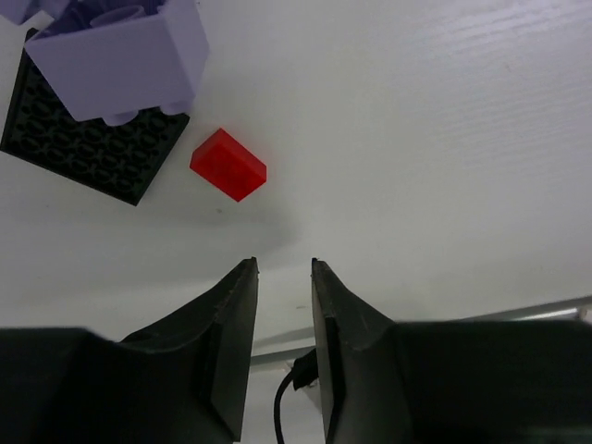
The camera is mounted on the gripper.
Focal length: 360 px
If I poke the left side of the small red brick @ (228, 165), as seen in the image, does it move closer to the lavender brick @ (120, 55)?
no
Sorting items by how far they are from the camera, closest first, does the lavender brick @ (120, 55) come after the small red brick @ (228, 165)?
no
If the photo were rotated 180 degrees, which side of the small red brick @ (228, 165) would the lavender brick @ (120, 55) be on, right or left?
right
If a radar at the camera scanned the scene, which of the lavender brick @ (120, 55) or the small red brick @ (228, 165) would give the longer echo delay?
the small red brick
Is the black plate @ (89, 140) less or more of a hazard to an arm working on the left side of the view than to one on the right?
more
